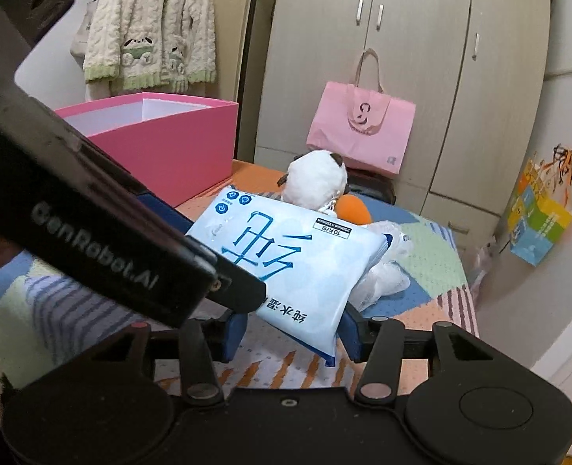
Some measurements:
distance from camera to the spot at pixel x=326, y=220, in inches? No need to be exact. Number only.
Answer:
6
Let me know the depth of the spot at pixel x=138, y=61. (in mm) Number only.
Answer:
791
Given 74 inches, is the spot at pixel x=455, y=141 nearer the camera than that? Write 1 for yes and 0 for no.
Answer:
1
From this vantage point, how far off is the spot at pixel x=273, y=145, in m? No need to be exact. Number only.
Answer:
1.11
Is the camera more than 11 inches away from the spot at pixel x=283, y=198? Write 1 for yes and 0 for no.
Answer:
1
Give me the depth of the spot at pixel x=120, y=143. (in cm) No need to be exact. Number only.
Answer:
22
